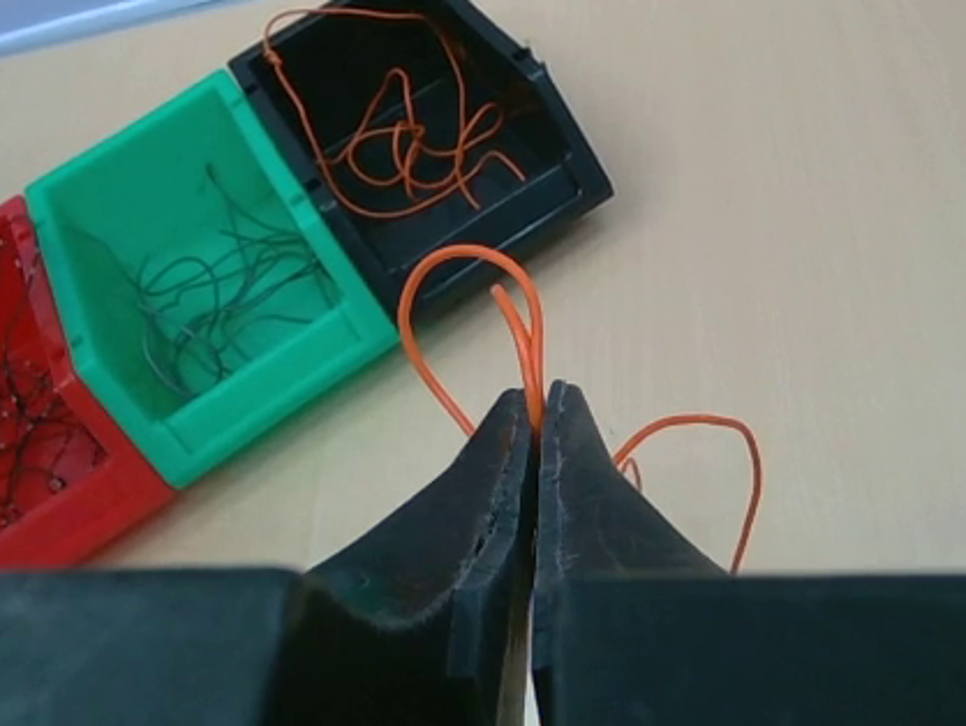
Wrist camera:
the green rectangular bin located at (213, 308), width
In centimeters, please. Number only. 11.6
